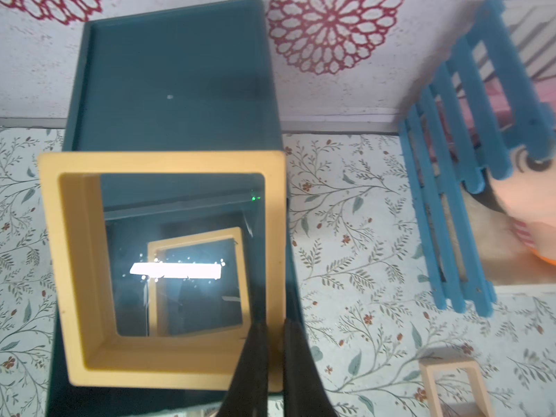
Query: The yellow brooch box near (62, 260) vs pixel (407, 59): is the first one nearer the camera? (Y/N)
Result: Y.
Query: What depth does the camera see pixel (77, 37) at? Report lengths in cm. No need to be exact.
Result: 33 centimetres.
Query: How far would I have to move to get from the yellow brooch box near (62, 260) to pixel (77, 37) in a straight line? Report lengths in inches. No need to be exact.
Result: 16 inches.
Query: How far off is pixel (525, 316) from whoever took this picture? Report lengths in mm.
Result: 349 millimetres.
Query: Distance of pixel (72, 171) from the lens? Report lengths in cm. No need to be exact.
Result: 9 centimetres.
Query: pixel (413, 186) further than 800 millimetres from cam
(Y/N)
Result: N.
